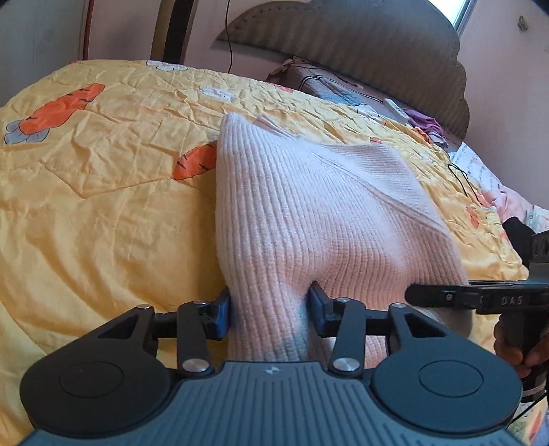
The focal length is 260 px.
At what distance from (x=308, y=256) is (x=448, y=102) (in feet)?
6.984

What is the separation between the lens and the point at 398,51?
3.754 feet

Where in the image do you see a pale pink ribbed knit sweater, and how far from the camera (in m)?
(309, 213), 0.160 m

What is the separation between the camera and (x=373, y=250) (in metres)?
0.162

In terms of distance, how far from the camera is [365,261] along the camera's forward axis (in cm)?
15.7

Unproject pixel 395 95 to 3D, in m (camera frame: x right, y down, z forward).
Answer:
(0.818, -0.877, 1.390)

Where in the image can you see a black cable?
(466,178)

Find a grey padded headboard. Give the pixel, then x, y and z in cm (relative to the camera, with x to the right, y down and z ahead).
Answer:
(360, 45), at (50.2, -103.1, 111.0)

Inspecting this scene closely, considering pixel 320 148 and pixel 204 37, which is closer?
pixel 320 148

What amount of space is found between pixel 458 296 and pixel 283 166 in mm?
176

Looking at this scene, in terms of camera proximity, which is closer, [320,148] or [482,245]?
[320,148]

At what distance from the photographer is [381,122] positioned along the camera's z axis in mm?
677

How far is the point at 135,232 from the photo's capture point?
0.595ft

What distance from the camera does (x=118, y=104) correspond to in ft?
0.987

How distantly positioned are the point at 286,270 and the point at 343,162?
167 millimetres

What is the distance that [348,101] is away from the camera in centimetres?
81.5

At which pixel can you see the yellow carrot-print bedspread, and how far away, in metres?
(103,192), 0.195 metres

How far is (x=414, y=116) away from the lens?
1048mm

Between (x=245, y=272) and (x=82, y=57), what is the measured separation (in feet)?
5.035

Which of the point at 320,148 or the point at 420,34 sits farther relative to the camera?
the point at 420,34

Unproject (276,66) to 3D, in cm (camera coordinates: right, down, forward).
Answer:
(2.8, -86.3, 117.5)
